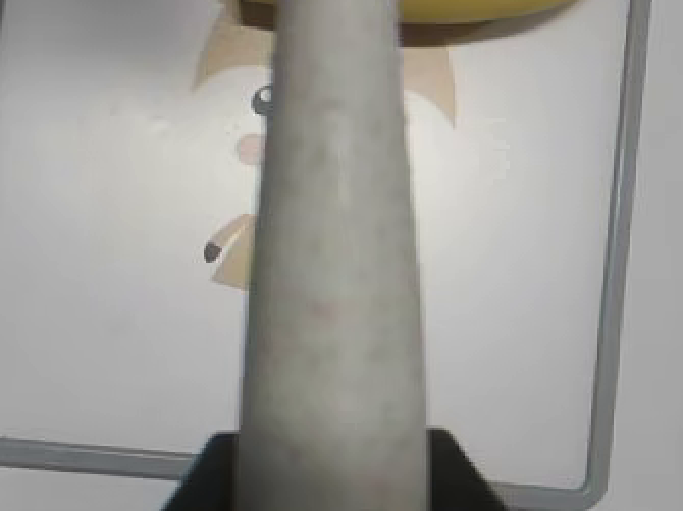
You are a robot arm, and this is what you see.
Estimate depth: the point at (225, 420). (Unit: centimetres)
Somewhere near 32 cm.
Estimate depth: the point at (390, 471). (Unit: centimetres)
Somewhere near 9 cm.
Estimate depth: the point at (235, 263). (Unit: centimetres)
Somewhere near 33 cm.
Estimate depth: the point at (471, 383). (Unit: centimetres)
Somewhere near 34 cm.
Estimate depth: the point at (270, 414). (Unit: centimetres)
Somewhere near 9 cm.
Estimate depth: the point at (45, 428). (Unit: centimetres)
Somewhere near 32 cm.
